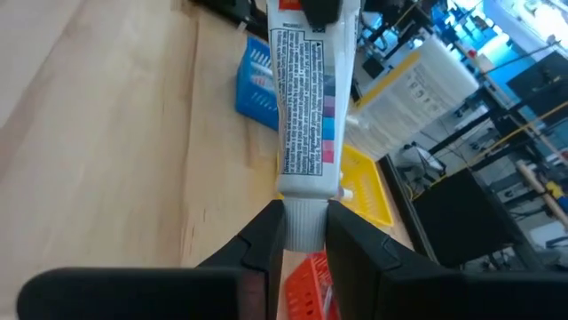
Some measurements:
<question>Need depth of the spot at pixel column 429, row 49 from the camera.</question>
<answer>417 millimeters</answer>
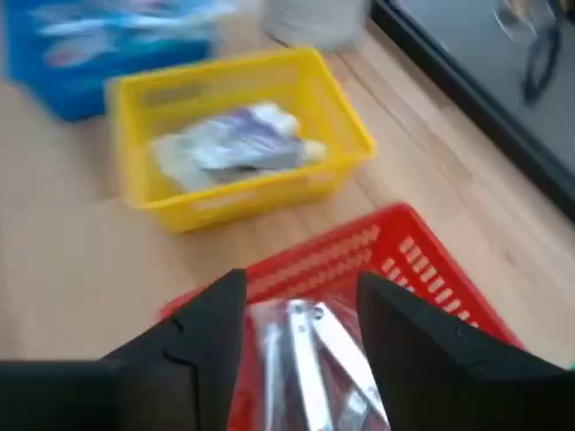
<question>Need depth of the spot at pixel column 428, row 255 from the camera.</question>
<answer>222 millimeters</answer>
